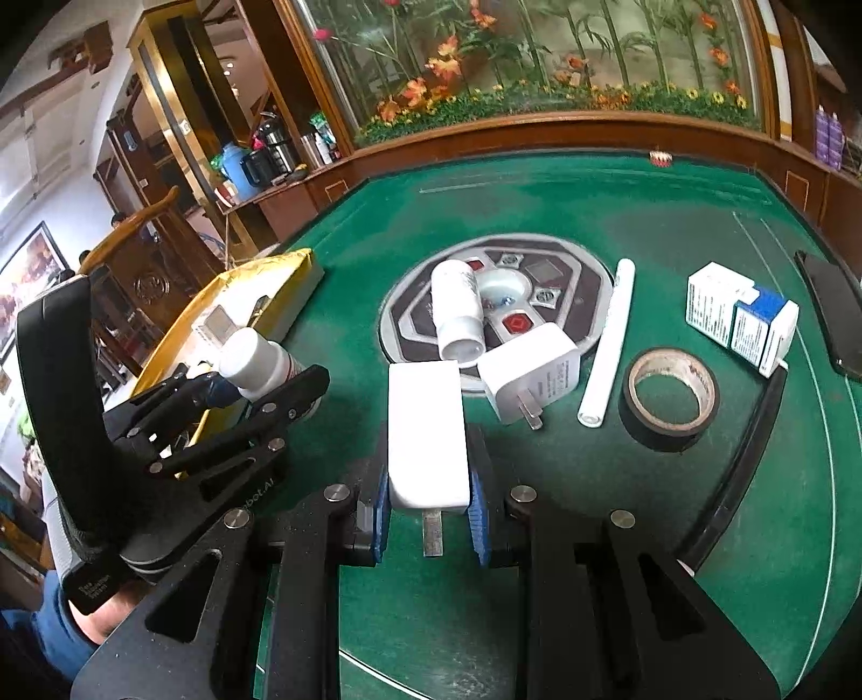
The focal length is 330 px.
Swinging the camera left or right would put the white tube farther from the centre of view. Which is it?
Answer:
left
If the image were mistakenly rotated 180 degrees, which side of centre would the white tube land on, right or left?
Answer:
left
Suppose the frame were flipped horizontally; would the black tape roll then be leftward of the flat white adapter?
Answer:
yes
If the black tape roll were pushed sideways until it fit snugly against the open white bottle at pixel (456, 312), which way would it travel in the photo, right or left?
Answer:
left
